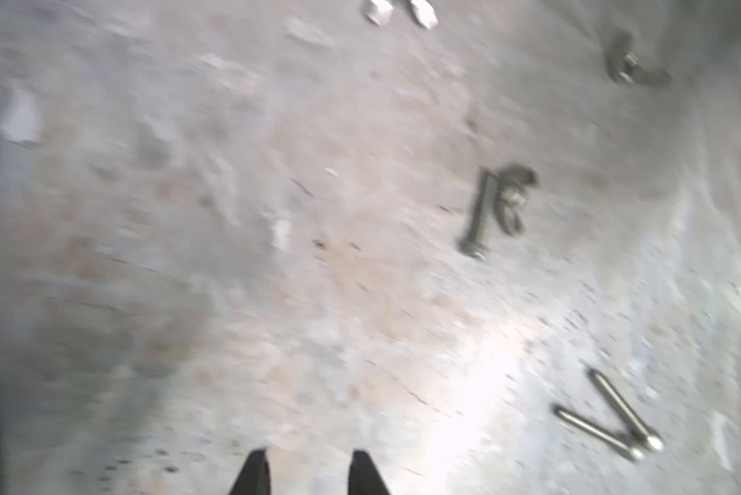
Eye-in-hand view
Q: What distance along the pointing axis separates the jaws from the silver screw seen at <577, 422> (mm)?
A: 67 mm.
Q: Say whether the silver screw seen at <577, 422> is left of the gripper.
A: Nope.
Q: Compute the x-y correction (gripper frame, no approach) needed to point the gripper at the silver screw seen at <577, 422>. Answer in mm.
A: Right 113 mm; down 72 mm.
